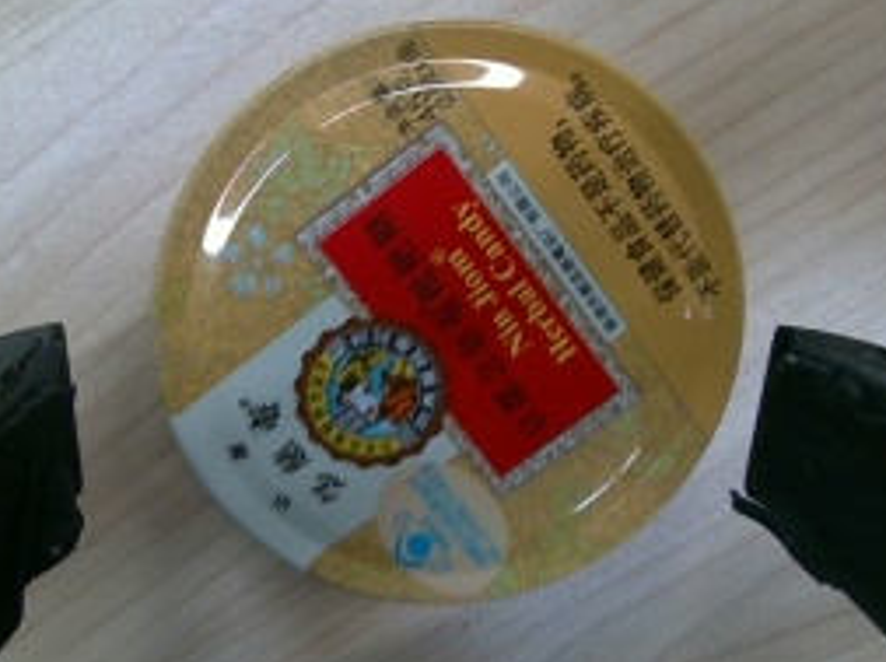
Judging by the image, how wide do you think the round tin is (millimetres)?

68

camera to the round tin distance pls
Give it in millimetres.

87

